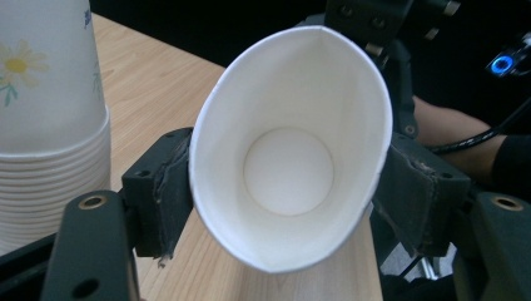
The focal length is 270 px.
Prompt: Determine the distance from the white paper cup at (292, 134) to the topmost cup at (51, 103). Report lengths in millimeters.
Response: Around 113 mm.

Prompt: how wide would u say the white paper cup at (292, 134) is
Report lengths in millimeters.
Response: Something like 63 mm.

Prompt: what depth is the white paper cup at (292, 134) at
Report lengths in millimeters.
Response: 146 mm, roughly.

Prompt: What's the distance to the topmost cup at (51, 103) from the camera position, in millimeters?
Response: Somewhere near 120 mm.

